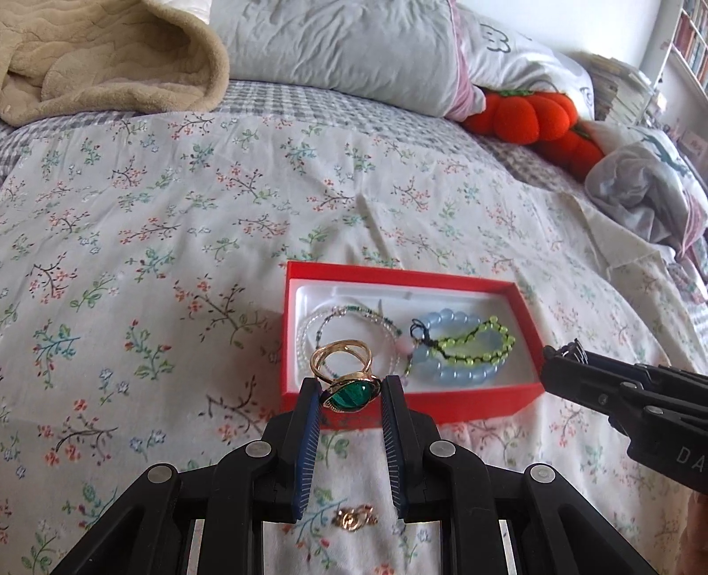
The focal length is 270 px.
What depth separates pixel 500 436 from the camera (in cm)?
21.0

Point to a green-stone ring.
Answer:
[348, 380]

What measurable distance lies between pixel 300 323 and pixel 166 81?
503mm

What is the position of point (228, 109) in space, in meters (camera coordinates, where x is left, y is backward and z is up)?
(0.182, -0.389, 0.272)

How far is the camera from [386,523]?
16.3cm

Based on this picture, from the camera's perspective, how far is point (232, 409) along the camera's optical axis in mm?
185

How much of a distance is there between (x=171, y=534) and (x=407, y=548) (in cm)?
16.0

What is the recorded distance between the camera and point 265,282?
0.256 metres

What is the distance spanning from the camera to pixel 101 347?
7.01 inches

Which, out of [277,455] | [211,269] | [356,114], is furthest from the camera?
[356,114]

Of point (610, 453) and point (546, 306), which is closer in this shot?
point (610, 453)

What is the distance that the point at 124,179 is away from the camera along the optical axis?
0.328 m

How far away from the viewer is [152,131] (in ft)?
1.095

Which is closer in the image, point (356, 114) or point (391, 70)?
point (356, 114)

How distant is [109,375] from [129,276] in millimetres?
90

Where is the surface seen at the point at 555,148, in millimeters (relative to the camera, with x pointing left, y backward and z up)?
(-539, -688, 402)

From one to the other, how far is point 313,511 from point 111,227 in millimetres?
305

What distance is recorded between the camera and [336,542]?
14.8 centimetres
